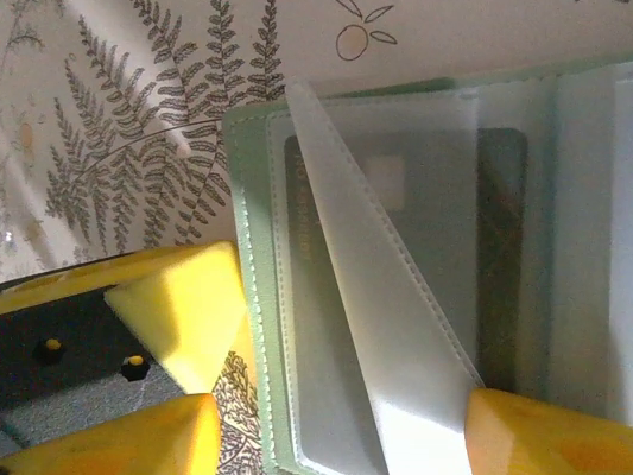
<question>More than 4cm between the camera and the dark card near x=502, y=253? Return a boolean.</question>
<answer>True</answer>
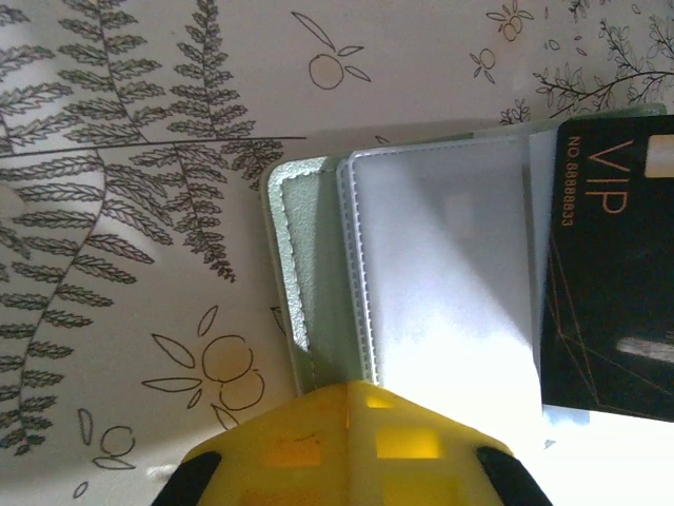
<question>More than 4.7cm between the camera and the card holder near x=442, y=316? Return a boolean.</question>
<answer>True</answer>
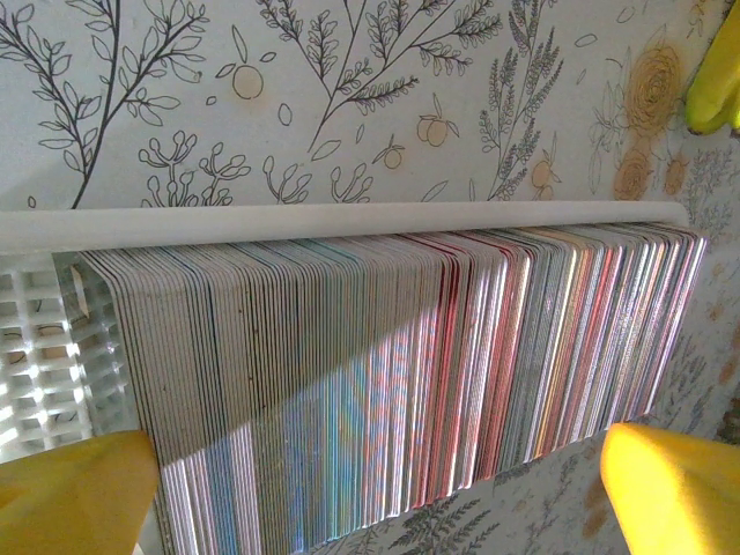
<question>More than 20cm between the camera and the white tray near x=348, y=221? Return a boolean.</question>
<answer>False</answer>
